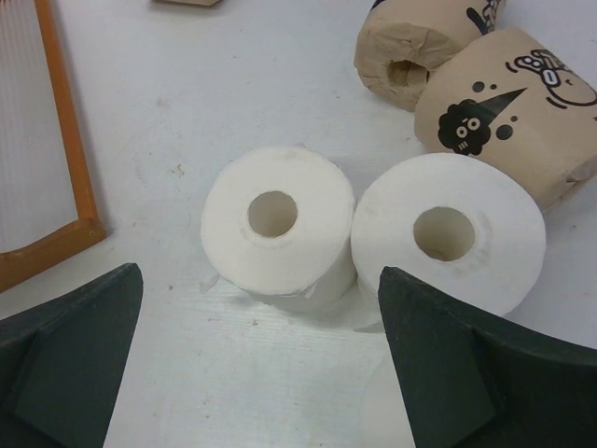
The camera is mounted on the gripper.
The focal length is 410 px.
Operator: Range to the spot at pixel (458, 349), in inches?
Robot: approx. 3.6 in
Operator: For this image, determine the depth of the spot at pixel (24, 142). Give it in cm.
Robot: approx. 49.5 cm
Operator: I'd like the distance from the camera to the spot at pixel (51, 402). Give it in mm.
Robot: approx. 82 mm
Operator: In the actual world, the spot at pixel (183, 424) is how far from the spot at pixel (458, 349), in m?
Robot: approx. 0.324 m
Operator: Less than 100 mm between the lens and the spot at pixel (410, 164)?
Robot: no
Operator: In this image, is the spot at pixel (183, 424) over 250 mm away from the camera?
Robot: yes
